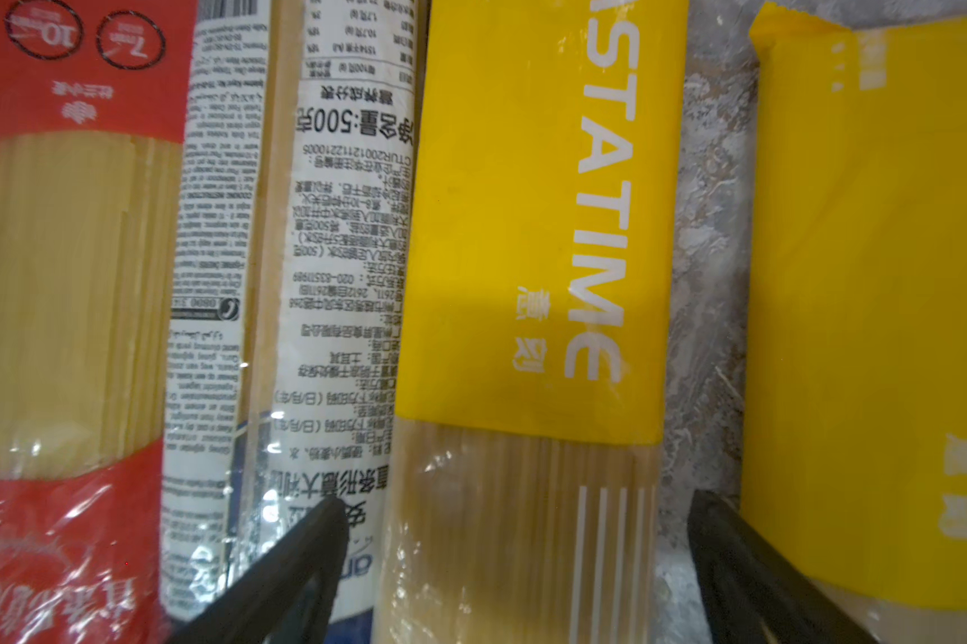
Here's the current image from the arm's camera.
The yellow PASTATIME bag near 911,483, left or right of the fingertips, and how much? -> Right: 9.6 centimetres.
